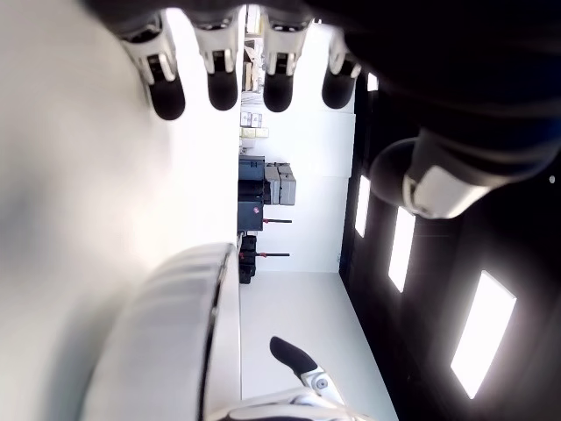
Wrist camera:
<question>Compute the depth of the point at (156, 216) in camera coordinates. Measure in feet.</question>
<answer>I'd estimate 0.5ft.</answer>
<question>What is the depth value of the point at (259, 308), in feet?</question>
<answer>About 10.9ft.</answer>
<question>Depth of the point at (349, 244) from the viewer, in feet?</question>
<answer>Somewhere near 12.5ft.</answer>
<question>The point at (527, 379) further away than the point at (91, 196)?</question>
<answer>yep</answer>
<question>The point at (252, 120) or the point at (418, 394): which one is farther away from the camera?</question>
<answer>The point at (252, 120).</answer>
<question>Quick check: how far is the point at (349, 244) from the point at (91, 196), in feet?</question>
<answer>Approximately 12.6ft.</answer>
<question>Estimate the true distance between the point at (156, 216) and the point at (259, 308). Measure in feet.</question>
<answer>About 10.8ft.</answer>
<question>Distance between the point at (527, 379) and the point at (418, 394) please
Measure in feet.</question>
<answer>That's roughly 3.4ft.</answer>
